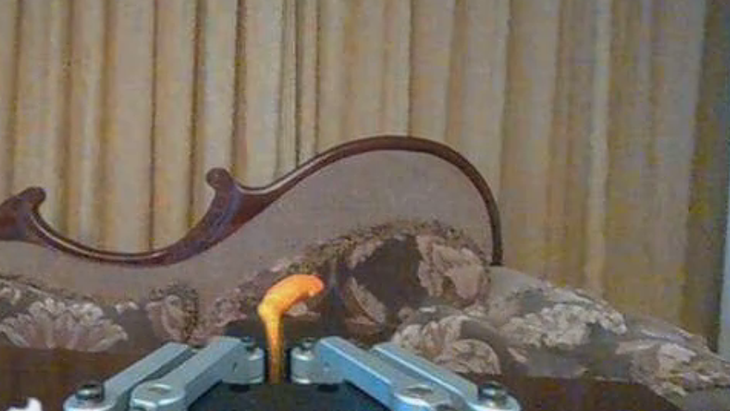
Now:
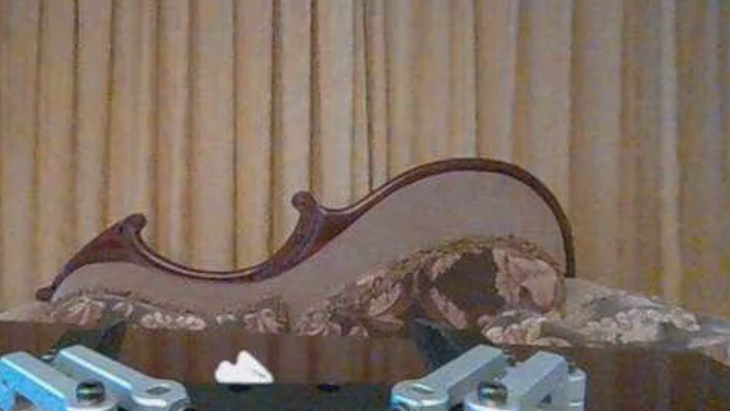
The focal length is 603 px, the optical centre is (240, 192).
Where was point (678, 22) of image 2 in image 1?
[615, 3]
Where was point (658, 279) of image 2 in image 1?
[583, 268]
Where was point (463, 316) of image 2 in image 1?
[382, 309]
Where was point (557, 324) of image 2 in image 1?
[479, 323]
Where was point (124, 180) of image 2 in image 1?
[31, 149]
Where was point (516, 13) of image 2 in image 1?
out of view
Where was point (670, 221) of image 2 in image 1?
[597, 208]
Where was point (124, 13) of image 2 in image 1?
out of view
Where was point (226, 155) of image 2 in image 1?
[143, 125]
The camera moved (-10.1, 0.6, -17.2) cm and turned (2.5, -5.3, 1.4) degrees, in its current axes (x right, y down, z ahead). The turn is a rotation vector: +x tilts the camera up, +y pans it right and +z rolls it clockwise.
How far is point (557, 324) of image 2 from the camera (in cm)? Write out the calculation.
In image 1: (479, 323)
Lens distortion: small
Without the rotation = (479, 323) rotated by (-2.5, 5.3, -1.4) degrees = (553, 350)
Shift in y = 350 - 324 = 26 px
Pixels from centre = 350 - 192 = 158 px
Depth = (focal length * move down - pixels from centre * move ahead) / shift = (603 * 0.6 - 158 * (-17.2)) / 26 = (361.8 - (-2717.6)) / 26 = 3079.4 / 26 = 118.4 cm
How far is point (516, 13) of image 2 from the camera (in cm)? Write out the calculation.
In image 1: out of view, so can't triangulate
Depth by eye ~ 232.7 cm
